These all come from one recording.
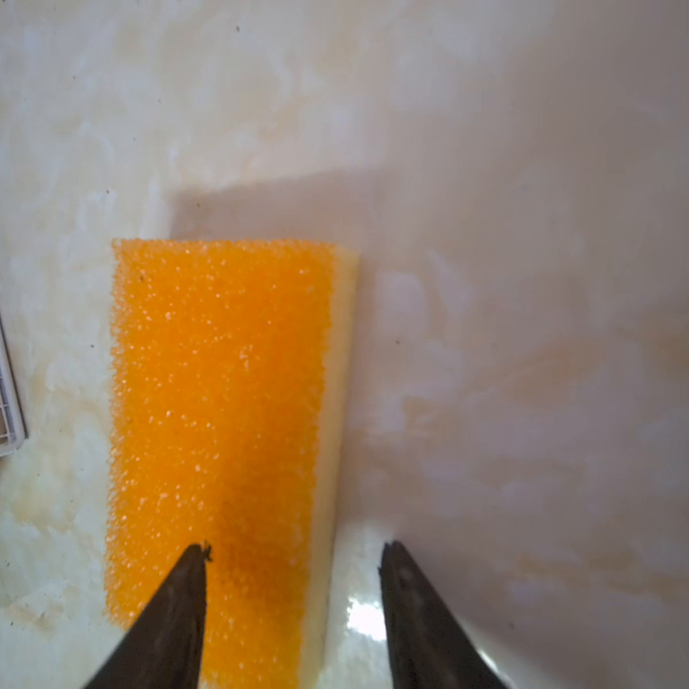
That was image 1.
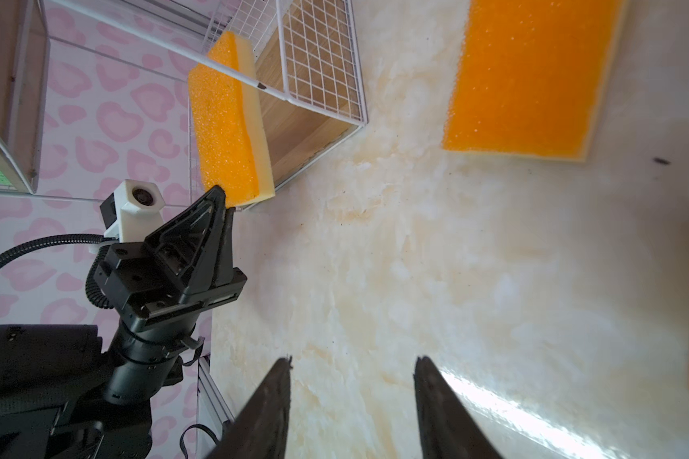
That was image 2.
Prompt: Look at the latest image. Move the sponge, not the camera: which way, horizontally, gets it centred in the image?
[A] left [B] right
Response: A

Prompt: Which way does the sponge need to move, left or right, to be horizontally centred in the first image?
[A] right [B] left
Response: A

